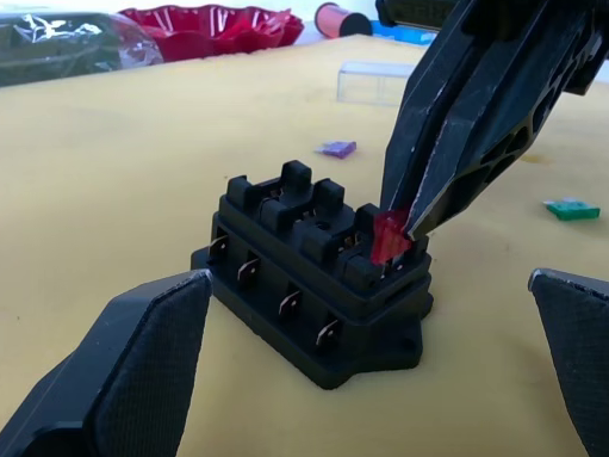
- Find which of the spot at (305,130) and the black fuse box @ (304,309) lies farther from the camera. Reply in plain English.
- That would be the spot at (305,130).
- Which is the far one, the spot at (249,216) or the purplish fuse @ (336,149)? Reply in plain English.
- The purplish fuse @ (336,149).
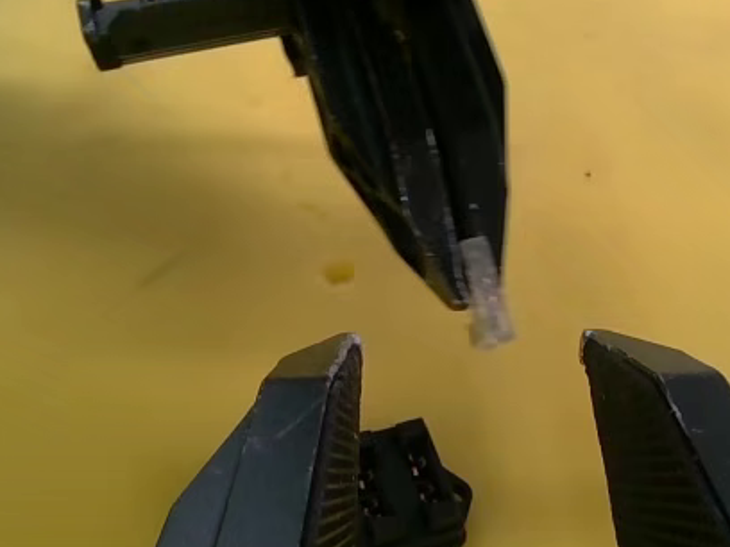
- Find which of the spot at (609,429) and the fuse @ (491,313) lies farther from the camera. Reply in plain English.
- That would be the fuse @ (491,313).
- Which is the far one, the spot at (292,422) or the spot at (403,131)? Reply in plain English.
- The spot at (403,131).
